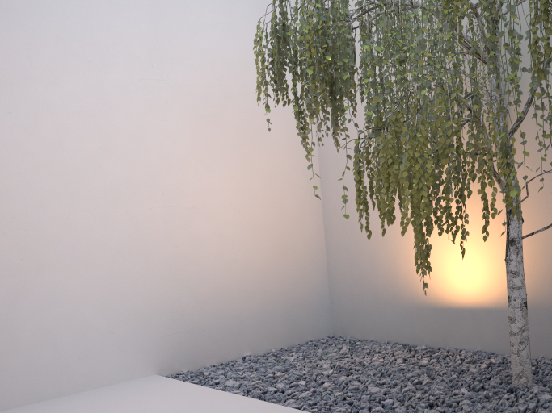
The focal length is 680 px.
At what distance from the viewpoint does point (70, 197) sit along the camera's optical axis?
4.62 meters

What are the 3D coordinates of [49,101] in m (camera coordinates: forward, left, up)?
(4.60, 1.37, 0.64)

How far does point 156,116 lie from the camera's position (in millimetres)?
4949

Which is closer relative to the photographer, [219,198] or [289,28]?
[289,28]

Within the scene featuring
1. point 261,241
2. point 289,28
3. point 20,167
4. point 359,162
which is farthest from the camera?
point 261,241

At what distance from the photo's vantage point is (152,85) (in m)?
4.95

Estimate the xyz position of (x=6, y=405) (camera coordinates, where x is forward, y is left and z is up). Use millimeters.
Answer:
(4341, 1511, -1166)

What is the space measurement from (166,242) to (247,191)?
2.39 feet

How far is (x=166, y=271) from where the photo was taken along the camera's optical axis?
4.90 metres

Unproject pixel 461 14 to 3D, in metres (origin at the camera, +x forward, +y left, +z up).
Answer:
(2.70, -0.73, 0.79)

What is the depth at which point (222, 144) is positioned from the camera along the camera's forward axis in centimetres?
520

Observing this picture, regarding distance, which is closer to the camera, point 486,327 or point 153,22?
point 486,327

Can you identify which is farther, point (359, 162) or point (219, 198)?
point (219, 198)

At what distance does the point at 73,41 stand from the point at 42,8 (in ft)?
0.82

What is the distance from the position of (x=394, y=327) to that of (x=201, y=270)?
146 centimetres

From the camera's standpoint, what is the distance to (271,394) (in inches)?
153

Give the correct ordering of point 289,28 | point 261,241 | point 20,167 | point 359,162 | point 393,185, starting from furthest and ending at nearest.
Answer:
point 261,241 > point 20,167 > point 289,28 > point 359,162 > point 393,185

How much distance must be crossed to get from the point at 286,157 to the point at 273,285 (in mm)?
1007

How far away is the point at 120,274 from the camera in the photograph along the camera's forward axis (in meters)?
4.74

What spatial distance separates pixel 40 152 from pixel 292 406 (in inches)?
89.5

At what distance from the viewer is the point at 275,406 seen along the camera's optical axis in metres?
3.52

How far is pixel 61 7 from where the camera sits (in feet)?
15.3

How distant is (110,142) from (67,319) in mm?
1158
